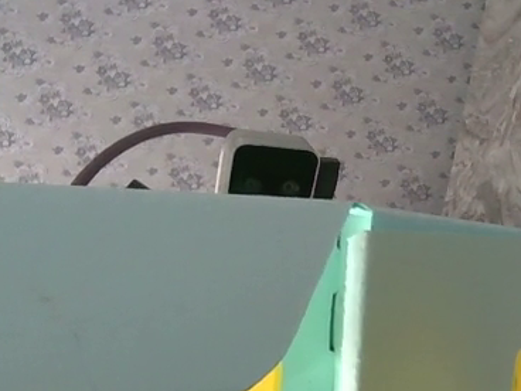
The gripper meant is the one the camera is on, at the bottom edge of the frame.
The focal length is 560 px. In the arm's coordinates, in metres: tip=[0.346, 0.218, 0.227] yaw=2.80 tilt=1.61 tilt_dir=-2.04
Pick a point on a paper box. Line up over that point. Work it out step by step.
Paper box: at (442, 367)
Spot straight below the gripper: (383, 386)
Offset right in the image ~ 0.004 m
Offset up in the image ~ 0.005 m
Image right, in the arm's axes = (cos(yaw), sin(yaw)) = (cos(2.80), sin(2.80)) = (-0.942, 0.335)
Image up, in the arm's axes = (-sin(yaw), cos(yaw)) = (-0.335, -0.942)
Move = offset right * image right + offset up * image up = 0.004 * (-0.942, 0.335) + 0.005 * (-0.335, -0.942) = (-0.005, -0.003) m
Goal = tip + move = (0.346, 0.218) + (-0.005, -0.003) = (0.341, 0.215) m
Length of the move = sqrt((-0.005)**2 + (-0.003)**2) = 0.006 m
Lined up already (within 0.02 m)? 0.006 < 0.02, so yes
